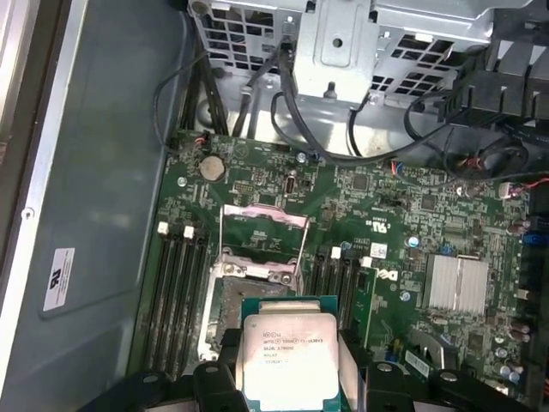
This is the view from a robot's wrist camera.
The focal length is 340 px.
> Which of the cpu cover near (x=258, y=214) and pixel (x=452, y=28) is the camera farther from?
The cpu cover near (x=258, y=214) is the more distant one.
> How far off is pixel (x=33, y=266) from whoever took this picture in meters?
Looks like 0.133 metres.
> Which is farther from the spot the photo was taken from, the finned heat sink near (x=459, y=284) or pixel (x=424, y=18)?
The finned heat sink near (x=459, y=284) is deeper.
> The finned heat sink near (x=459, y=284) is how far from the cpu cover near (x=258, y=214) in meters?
I'd say 0.168 metres.
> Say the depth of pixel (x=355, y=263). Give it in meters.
The camera is 0.268 metres from pixel (x=355, y=263).
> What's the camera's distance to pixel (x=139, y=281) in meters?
Roughly 0.270 metres.
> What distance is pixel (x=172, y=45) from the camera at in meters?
0.265 metres.
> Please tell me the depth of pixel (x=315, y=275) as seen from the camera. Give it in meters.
Its depth is about 0.271 metres.
